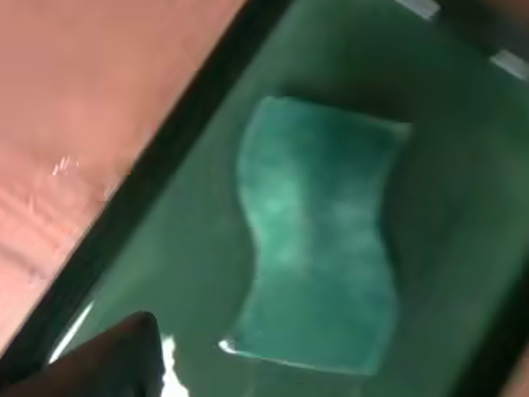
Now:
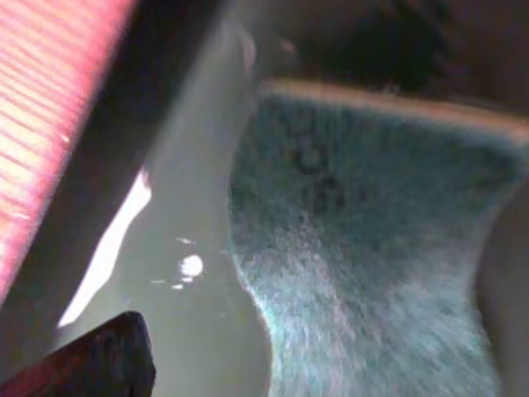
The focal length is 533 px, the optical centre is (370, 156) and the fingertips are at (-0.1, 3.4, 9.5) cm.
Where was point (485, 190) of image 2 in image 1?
[378, 151]
